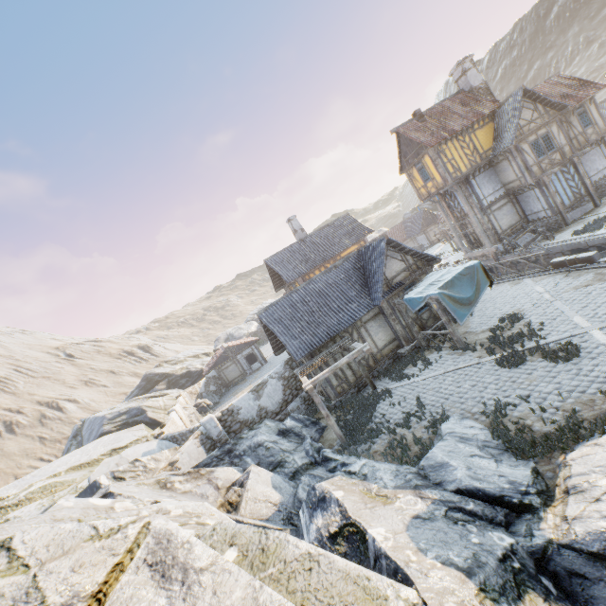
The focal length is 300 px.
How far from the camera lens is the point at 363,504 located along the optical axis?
6.60 metres

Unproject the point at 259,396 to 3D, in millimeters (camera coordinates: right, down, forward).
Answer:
(-2464, 5334, 17328)

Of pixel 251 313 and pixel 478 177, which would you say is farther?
pixel 251 313

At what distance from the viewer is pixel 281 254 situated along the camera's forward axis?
92.8ft

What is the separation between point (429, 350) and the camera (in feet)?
52.5

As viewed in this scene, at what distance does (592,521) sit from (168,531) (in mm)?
6837

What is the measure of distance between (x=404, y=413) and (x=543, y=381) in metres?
4.67

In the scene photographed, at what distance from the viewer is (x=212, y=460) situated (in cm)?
1285

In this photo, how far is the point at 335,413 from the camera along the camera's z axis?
15.2m

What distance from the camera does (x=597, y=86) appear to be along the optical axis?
2262 cm

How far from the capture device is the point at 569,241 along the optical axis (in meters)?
18.6

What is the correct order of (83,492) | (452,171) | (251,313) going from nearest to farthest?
(83,492) < (452,171) < (251,313)

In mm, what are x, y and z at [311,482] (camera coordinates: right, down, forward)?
(282, 6283, 10609)

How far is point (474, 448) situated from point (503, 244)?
20.2m

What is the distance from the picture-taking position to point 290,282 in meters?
25.9

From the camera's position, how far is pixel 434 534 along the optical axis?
5590 millimetres

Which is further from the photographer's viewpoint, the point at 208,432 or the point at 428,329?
the point at 428,329

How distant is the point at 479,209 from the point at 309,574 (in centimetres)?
2610

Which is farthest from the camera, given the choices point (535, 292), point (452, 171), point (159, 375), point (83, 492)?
point (159, 375)

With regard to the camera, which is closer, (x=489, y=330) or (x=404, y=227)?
(x=489, y=330)

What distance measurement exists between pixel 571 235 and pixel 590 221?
231cm

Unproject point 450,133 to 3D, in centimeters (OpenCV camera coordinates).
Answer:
(1074, -1240, 2211)

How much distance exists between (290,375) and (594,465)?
1410 cm
